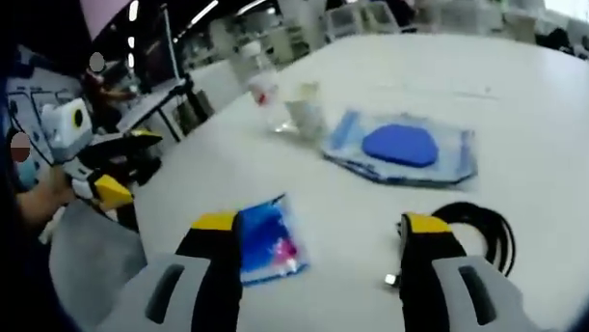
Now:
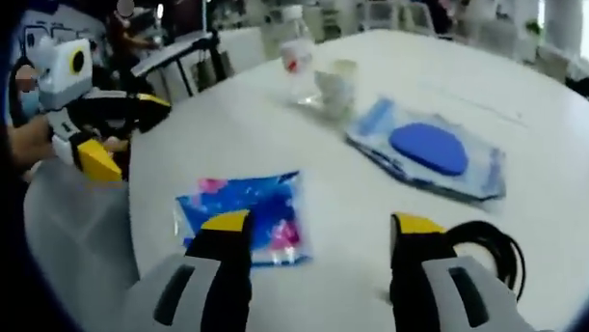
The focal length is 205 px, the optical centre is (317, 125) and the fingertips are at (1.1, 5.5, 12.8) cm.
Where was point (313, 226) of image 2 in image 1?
[306, 238]
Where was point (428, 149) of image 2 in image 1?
[399, 147]
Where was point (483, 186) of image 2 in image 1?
[456, 169]
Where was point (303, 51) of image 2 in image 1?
[268, 84]
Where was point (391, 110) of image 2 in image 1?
[358, 120]
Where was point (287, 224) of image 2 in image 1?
[284, 240]
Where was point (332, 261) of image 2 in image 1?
[328, 265]
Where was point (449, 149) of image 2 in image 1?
[419, 142]
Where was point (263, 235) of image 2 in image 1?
[266, 252]
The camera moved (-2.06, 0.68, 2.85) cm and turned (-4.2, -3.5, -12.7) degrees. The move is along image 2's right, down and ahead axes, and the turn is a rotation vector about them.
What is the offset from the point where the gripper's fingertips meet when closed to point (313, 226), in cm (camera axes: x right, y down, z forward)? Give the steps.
Match in image 1: (306, 238)
Lens distortion: too large to triangulate
Estimated depth ≈ 17.8 cm
Right of the camera ≈ -0.4 cm
Down from the camera ≈ 9.7 cm
Offset = (right, down, depth) − fingertips = (-0.4, 9.7, 17.8) − (1.1, 5.5, 12.8) = (-1.5, 4.2, 5.0) cm
Is that point where the fingertips would close? no
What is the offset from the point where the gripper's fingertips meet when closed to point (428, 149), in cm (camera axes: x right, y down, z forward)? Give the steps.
Match in image 1: (399, 147)
Lens distortion: too large to triangulate
Estimated depth ≈ 22.5 cm
Right of the camera ≈ 13.6 cm
Down from the camera ≈ 3.0 cm
Offset = (right, down, depth) − fingertips = (13.6, 3.0, 22.5) − (1.1, 5.5, 12.8) = (12.5, -2.5, 9.7) cm
Is that point where the fingertips would close? no
